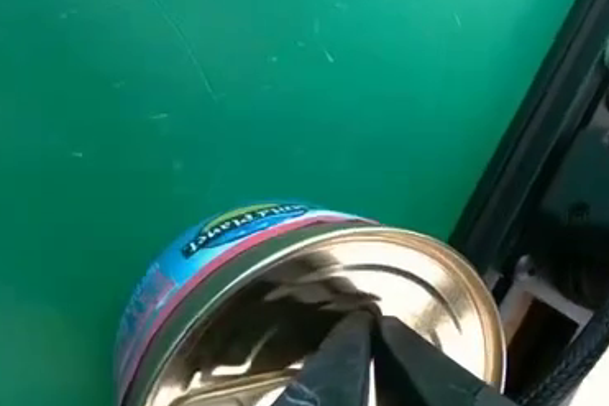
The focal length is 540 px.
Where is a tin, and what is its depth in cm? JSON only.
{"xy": [255, 281], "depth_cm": 9.4}
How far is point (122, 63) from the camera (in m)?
0.104
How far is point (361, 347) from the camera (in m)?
0.089
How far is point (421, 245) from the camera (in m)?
0.105
